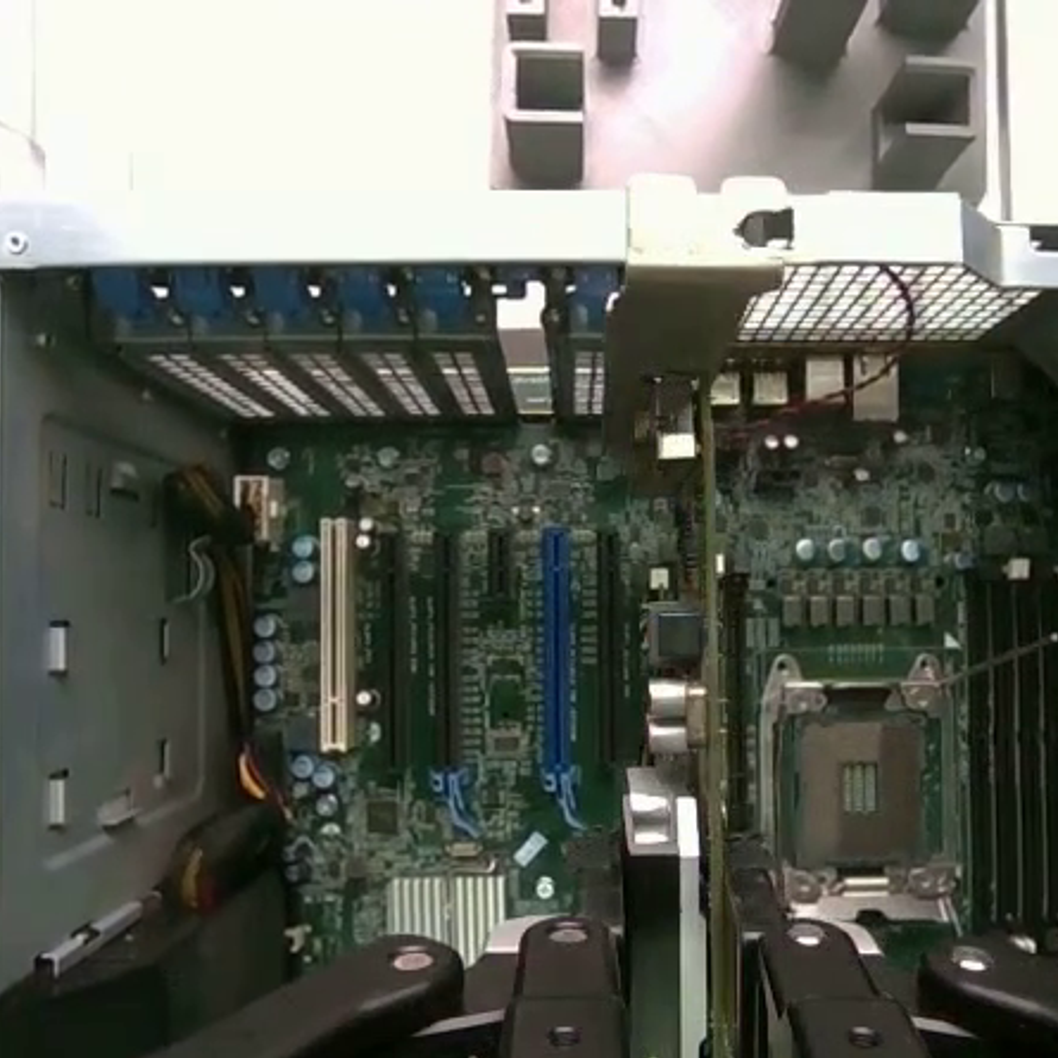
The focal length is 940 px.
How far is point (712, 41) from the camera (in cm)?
38.9
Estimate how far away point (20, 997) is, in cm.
21.3
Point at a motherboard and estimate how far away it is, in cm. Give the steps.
Pixel: (469, 583)
Edge pixels: (253, 703), (1047, 646)
Span in the image = √((1047 - 253)² + (703 - 646)²) = 796 px
Physical span ≈ 30.6 cm
Distance = focal length · physical span / span in the image = 940 · 30.6 / 796 = 36.1 cm
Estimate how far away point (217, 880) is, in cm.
28.6
